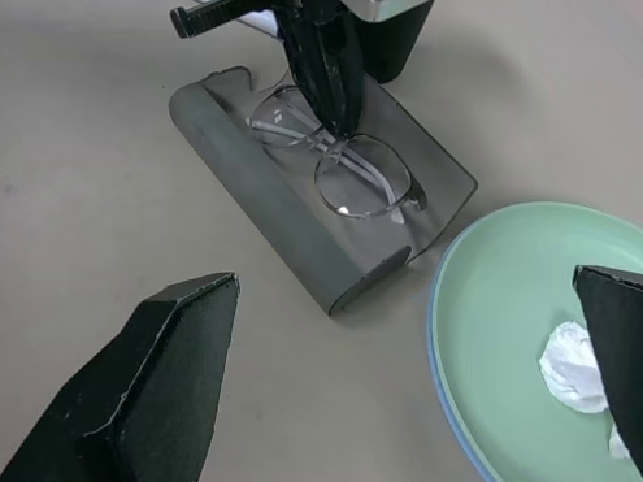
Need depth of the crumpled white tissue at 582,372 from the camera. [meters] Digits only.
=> 0.248
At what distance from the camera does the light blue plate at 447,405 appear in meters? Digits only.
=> 0.223
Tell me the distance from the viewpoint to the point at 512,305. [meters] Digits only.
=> 0.268
